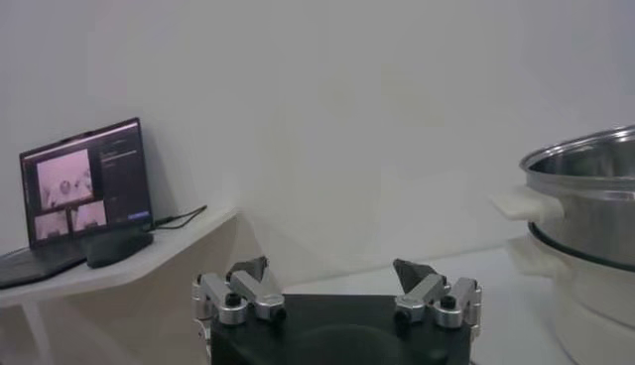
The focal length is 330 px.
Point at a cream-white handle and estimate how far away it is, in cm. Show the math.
Location: (523, 204)
Endpoints: (490, 200), (562, 206)
Span in pixels = sqrt((562 - 490)^2 + (206 - 200)^2) = 72 px
True span: about 7.0 cm
Distance = focal length * true span / span in pixels = 330 * 7.0 / 72 = 32.1 cm
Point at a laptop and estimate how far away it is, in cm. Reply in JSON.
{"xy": [84, 179], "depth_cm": 79.0}
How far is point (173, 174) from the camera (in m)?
0.789
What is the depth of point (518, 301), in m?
0.485
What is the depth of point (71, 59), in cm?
79.4
